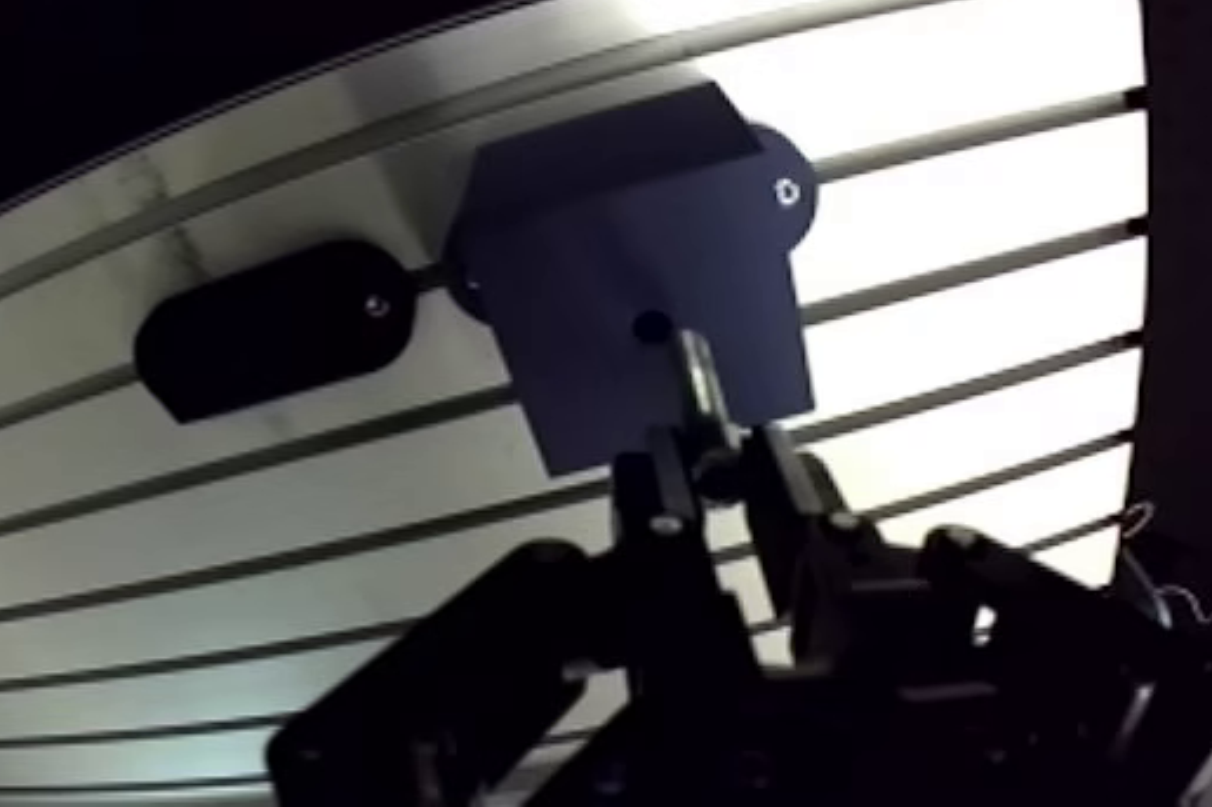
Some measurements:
Input: Teleop here, how wide is the black oval holder so I can set the jaws?
a. 5cm
b. 3cm
Output: a. 5cm
Input: Seen from the camera, which is farther off, the dark blue block or the slotted table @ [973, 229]?
a. the slotted table
b. the dark blue block
Output: a. the slotted table
Input: Give me the depth of the black oval holder.
a. 28cm
b. 61cm
c. 132cm
d. 13cm
Output: a. 28cm
